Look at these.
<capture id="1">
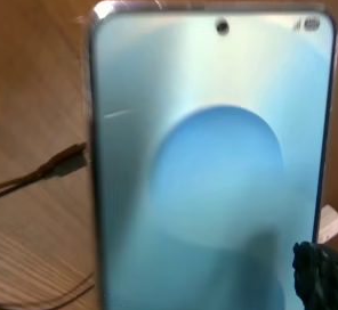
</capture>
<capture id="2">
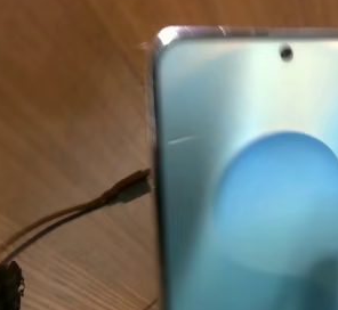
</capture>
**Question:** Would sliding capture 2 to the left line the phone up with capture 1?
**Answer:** yes

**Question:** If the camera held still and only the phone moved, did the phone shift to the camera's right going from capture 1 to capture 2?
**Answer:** yes

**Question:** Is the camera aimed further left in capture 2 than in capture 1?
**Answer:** yes

